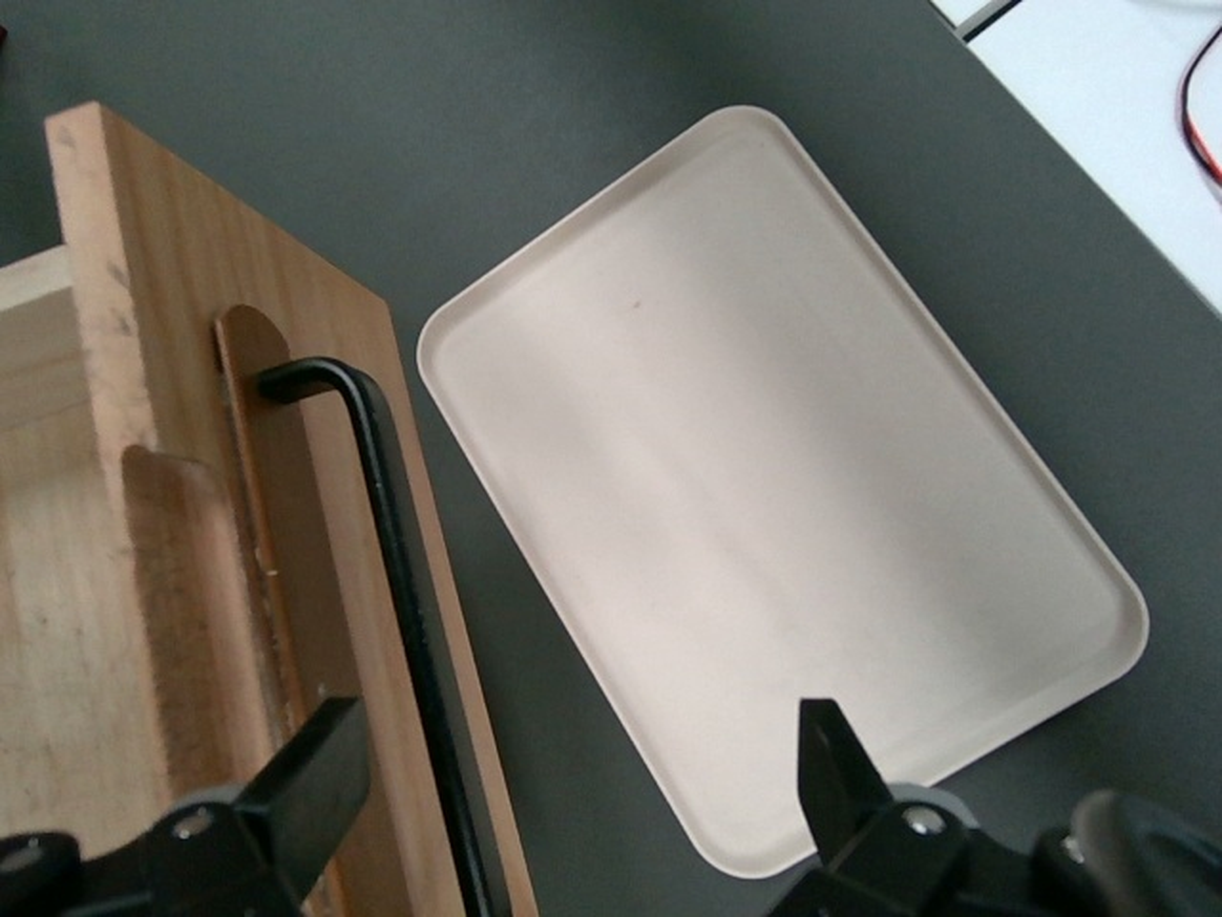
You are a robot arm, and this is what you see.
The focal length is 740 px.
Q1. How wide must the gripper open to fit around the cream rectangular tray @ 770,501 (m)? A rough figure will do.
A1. That'd be about 0.28 m.

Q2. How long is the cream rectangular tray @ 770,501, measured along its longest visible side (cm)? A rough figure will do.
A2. I'd put the cream rectangular tray @ 770,501 at 39 cm.

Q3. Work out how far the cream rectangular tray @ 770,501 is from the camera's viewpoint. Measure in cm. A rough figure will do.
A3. Approximately 43 cm.

